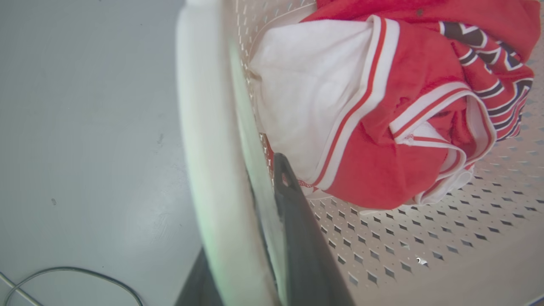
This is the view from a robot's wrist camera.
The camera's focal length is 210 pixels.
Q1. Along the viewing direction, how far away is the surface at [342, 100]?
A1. around 17.6 centimetres

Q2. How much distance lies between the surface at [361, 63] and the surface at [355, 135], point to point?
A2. around 6.5 centimetres

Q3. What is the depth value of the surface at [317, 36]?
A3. around 17.2 centimetres

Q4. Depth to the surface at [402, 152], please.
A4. around 20.3 centimetres

